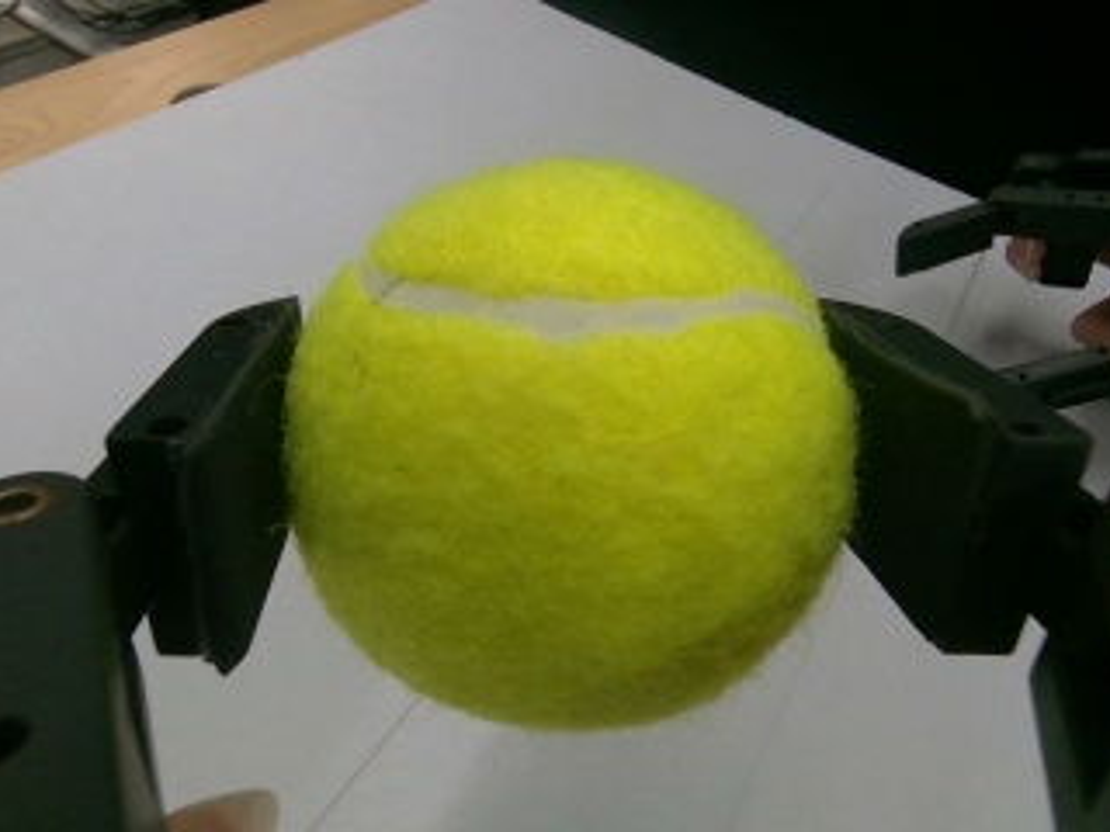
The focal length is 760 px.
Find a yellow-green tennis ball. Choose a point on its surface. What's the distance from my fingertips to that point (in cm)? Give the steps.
Where the fingertips would meet: pixel (539, 383), depth ≈ 10.8 cm
Yellow-green tennis ball: pixel (570, 403), depth ≈ 5.9 cm
Forward = object depth - fingertip depth = 5.9 - 10.8 = -4.9 cm
Right of the fingertips ≈ 0.0 cm
Down from the fingertips ≈ 0.4 cm
Straight-line distance = sqrt(forward^2 + right^2 + down^2) = sqrt((-4.9)^2 + 0.0^2 + 0.4^2) = 4.9 cm
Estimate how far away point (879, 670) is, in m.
0.252
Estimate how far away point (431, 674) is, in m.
0.071
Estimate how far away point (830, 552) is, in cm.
7.5
